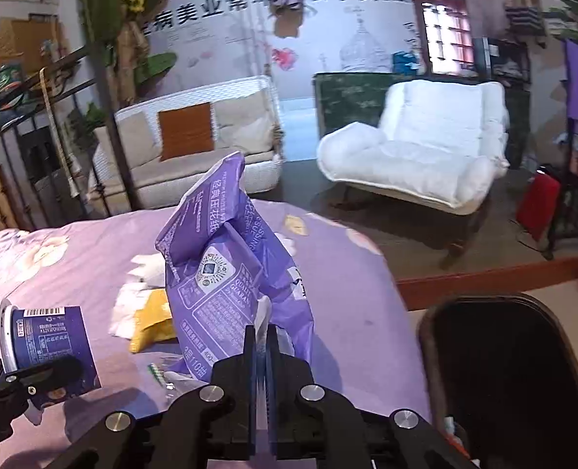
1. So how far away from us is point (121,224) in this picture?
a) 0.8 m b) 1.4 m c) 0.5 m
c)
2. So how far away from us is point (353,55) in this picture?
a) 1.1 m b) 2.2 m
b)
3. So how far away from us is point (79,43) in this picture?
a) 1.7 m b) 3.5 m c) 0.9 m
a)
